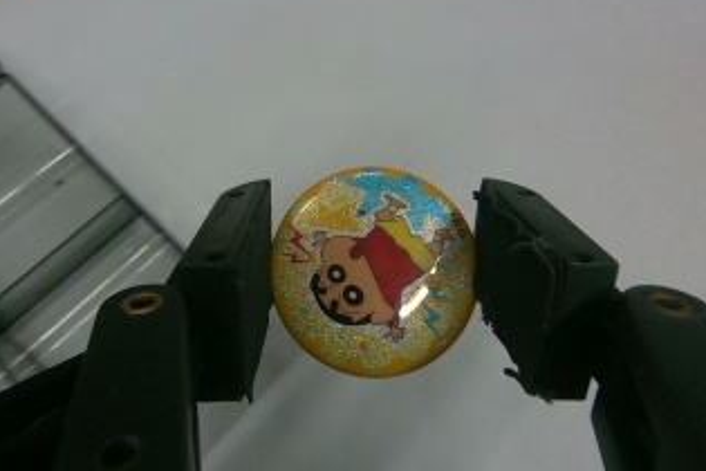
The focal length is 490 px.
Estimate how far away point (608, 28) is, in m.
0.23
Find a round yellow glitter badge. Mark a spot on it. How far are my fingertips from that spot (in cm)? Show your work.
Where the fingertips would meet: at (373, 210), depth ~ 11.2 cm
Round yellow glitter badge: at (373, 241), depth ~ 9.1 cm
Ahead = object depth - fingertip depth = 9.1 - 11.2 = -2.1 cm
Right of the fingertips ~ -0.2 cm
Down from the fingertips ~ 0.5 cm
Straight-line distance = sqrt(ahead**2 + right**2 + down**2) = sqrt((-2.1)**2 + (-0.2)**2 + 0.5**2) = 2.2 cm
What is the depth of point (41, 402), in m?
0.06
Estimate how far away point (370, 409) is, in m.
0.16
